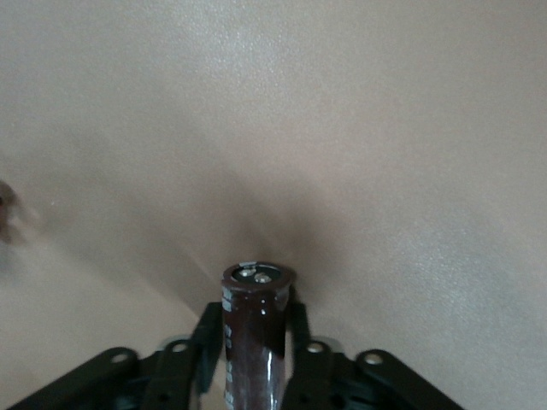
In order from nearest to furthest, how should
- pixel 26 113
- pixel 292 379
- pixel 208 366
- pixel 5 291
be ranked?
1. pixel 292 379
2. pixel 208 366
3. pixel 26 113
4. pixel 5 291

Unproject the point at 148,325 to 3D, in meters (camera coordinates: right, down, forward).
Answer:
(-0.066, 0.060, 0.169)

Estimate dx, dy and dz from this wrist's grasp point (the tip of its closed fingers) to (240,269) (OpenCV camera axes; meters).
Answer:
(-0.006, -0.035, -0.013)

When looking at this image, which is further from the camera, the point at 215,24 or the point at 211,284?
the point at 211,284

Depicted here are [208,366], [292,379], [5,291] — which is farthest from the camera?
[5,291]

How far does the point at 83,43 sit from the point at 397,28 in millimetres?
132

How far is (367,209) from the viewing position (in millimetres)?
147

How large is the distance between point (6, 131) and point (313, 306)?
0.545ft

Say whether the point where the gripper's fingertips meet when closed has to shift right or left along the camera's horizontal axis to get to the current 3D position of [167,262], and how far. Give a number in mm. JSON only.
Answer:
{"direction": "left", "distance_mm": 42}

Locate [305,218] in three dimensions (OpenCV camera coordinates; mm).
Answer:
(13, 4, 150)

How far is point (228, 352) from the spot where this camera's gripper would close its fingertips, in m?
0.025

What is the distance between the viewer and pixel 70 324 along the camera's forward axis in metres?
0.173

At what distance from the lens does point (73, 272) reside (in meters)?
0.166

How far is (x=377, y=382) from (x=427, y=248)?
7.1 centimetres

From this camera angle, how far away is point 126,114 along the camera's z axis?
0.147m

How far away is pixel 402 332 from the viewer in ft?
0.517

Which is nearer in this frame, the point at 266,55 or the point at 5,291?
the point at 266,55

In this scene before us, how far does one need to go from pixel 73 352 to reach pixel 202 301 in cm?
8.1

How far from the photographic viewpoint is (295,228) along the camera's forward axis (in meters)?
0.151

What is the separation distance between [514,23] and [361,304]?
13.1 centimetres

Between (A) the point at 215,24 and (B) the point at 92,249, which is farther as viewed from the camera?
(B) the point at 92,249

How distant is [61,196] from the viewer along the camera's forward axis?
158 mm

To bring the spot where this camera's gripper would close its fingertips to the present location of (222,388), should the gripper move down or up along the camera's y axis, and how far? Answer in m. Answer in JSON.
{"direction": "down", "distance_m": 0.032}

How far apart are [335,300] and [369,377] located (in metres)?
0.056

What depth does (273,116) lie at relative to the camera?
0.142 m

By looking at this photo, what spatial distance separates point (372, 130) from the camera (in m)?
0.139

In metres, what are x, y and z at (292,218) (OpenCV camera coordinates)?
(0.007, 0.004, 0.151)
